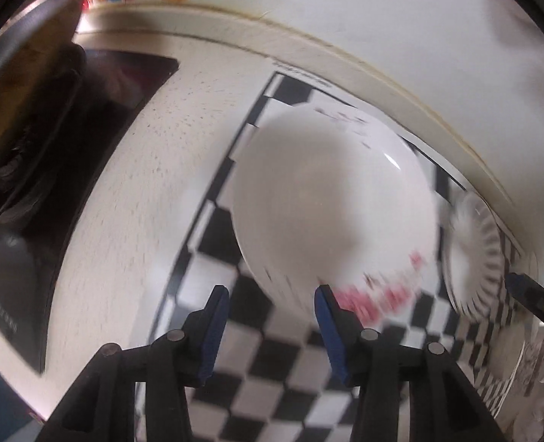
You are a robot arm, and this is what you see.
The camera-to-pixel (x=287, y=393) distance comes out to 160 millimetres.
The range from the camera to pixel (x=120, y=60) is 185 millimetres.
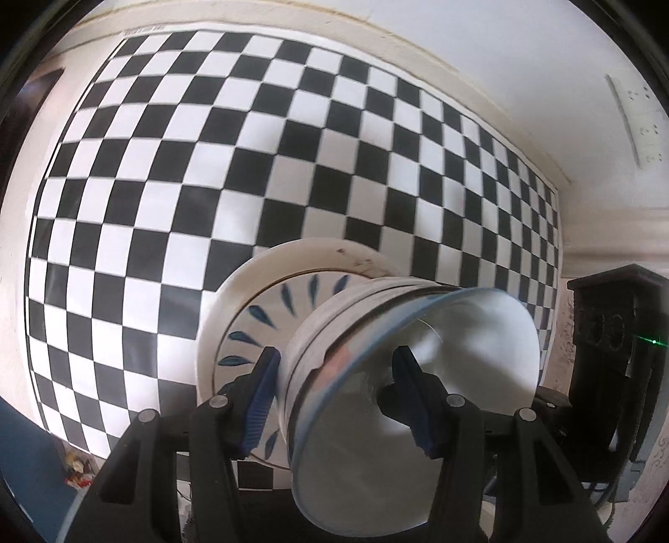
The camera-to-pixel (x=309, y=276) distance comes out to 188 millimetres.
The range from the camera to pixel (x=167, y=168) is 157 millimetres.
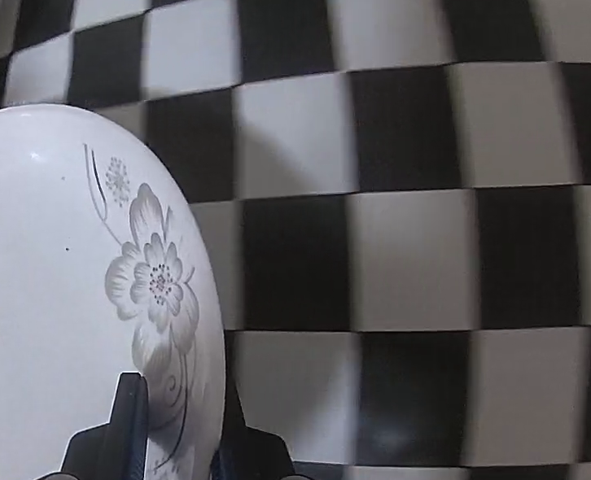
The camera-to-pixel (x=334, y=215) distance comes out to 174 millimetres.
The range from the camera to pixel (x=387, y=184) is 173 millimetres.
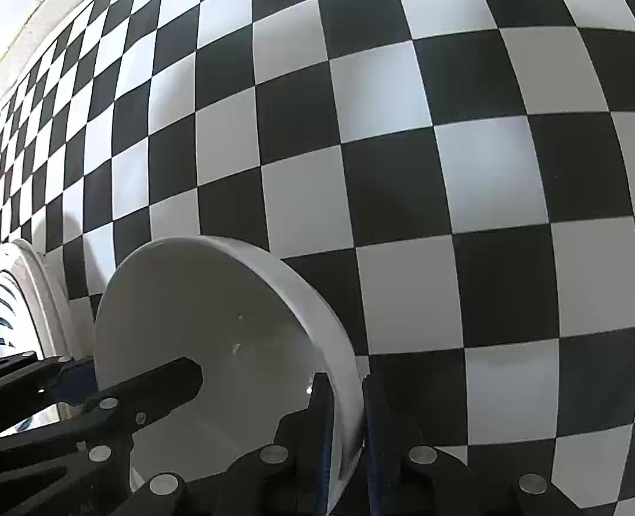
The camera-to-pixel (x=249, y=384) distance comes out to 176 millimetres.
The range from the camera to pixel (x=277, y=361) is 172 millimetres.
